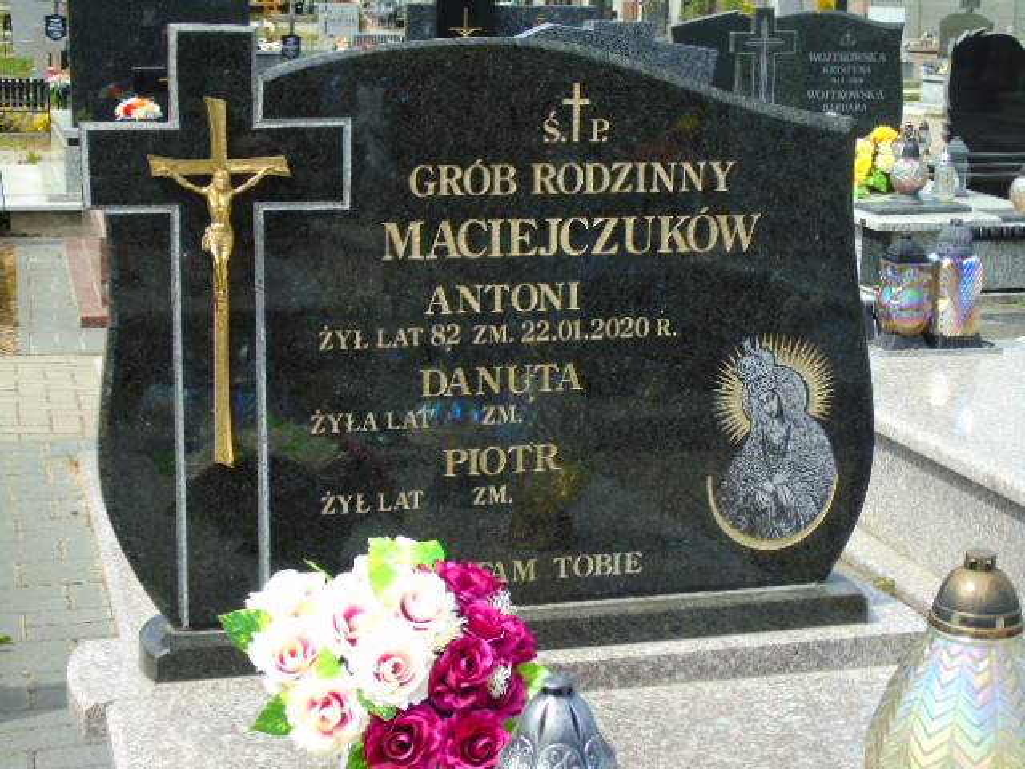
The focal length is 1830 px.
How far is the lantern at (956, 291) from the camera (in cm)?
535.0
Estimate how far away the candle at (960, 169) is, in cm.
990.0
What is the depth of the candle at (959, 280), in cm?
535.0
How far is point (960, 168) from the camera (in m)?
9.835
